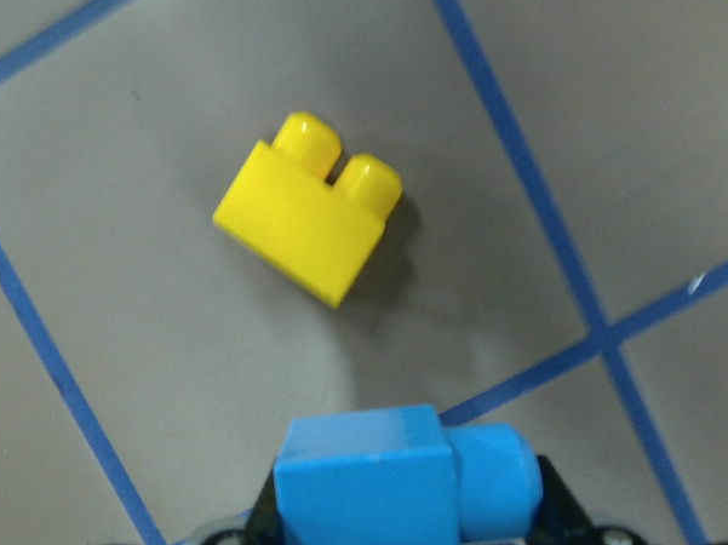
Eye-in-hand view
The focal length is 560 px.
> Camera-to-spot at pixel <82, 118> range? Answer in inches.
roughly 10.4 inches
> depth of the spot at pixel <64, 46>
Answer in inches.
roughly 10.3 inches
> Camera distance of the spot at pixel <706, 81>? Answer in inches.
roughly 9.8 inches
